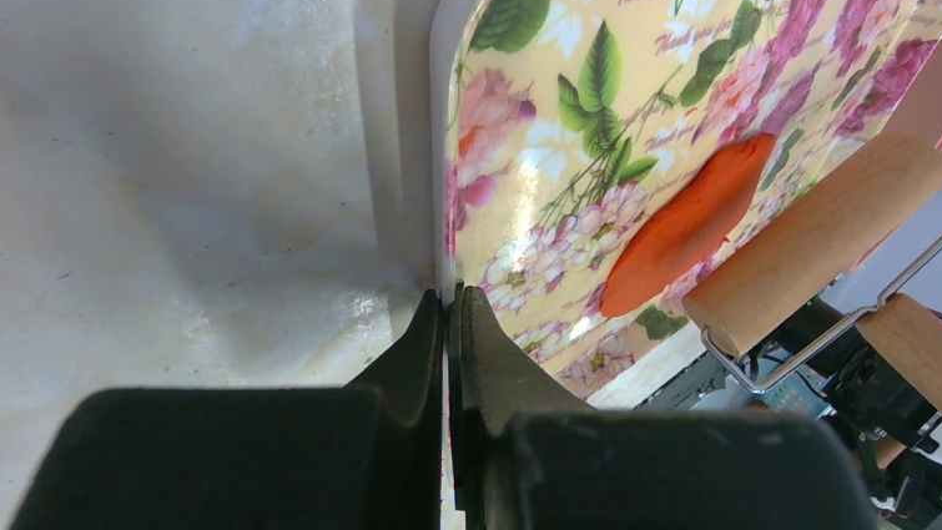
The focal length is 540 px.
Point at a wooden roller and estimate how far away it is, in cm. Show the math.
Pixel: (869, 196)
Edge pixels: (710, 330), (928, 144)
Span in the image = √((928 − 710)² + (330 − 144)²) = 287 px
Actual span ≈ 11.4 cm
Depth = focal length × actual span ÷ span in the image = 540 × 11.4 ÷ 287 = 21.4 cm
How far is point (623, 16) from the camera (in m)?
0.129
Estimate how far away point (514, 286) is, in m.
0.174
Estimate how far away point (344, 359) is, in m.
0.148
